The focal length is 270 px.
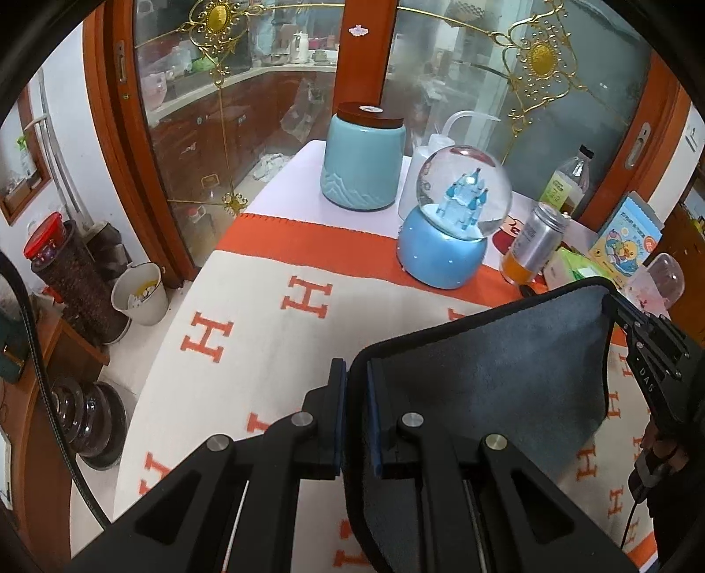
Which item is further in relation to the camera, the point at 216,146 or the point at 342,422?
the point at 216,146

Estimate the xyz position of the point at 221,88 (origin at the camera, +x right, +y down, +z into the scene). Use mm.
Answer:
(-321, -523, 465)

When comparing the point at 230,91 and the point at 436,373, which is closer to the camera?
the point at 436,373

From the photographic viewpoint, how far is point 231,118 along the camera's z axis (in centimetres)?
54.2

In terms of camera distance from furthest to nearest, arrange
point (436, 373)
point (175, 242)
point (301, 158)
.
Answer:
point (175, 242)
point (301, 158)
point (436, 373)

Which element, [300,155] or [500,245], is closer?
[500,245]

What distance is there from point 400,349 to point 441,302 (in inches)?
7.15

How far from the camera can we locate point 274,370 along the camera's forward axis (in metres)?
0.225

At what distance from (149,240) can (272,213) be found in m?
0.896

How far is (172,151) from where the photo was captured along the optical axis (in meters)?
0.626

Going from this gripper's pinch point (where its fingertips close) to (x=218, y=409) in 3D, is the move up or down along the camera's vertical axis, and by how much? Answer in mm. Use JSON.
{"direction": "down", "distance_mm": 59}

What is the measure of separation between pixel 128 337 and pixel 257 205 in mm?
1138

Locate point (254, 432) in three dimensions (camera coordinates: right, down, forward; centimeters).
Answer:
(-7.8, 10.8, 19.1)

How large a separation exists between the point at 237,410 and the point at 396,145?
1.113 ft

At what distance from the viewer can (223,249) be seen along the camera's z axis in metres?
0.299

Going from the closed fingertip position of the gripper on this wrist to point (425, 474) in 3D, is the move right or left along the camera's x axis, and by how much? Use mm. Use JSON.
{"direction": "right", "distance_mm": 18}

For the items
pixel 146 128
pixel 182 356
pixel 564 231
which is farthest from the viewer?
pixel 146 128

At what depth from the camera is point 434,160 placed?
222 millimetres

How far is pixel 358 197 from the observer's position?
1.136 feet

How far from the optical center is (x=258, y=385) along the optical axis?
0.215 meters

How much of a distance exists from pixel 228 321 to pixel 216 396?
0.246ft

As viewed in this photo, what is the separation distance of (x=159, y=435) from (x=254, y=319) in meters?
0.148

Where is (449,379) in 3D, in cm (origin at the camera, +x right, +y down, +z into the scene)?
(5.5, 4.5, 13.9)

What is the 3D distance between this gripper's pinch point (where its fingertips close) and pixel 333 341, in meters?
0.119

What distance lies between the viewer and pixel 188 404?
193 mm

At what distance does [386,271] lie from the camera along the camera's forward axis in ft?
1.001

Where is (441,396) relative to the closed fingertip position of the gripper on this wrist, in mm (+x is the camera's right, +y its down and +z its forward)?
(50, 20, 7)
